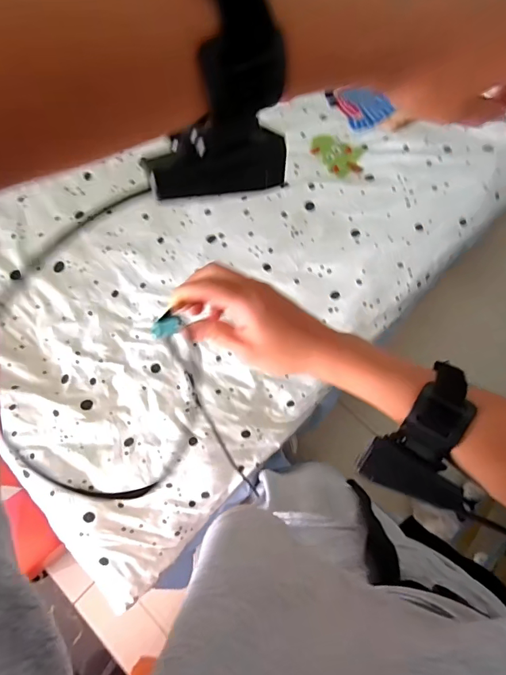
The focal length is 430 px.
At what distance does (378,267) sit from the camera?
0.872m

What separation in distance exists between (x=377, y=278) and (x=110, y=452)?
2.017ft

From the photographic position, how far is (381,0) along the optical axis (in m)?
0.189

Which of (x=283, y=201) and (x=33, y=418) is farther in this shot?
(x=283, y=201)

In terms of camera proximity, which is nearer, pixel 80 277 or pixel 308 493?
pixel 308 493

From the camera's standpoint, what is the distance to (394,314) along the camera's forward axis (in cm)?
88.2

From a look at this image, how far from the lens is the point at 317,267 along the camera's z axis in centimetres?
88.1

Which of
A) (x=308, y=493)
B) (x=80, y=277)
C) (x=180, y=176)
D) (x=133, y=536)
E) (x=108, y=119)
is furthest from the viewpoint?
(x=80, y=277)

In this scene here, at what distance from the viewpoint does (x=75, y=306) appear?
87.5cm

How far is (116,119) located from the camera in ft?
0.484

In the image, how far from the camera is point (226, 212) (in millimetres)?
930

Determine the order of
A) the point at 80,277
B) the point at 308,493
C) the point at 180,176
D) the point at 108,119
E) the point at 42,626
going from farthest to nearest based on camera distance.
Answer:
the point at 80,277
the point at 308,493
the point at 180,176
the point at 108,119
the point at 42,626

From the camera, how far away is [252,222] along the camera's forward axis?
0.916 metres

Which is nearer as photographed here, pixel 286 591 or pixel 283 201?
pixel 286 591

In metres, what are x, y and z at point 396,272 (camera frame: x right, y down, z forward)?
(0.290, -0.132, 0.869)

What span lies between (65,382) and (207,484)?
341 millimetres

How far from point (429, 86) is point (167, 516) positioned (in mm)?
751

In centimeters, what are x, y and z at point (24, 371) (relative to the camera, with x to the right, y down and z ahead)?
(-44.6, 6.6, 83.9)

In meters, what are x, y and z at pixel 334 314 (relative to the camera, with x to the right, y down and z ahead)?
(0.161, -0.045, 0.853)

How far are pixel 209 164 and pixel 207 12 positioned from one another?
6.9 centimetres

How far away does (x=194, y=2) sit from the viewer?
14.6cm

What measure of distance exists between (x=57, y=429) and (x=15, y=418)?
0.079m

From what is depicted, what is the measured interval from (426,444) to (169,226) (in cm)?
76.7
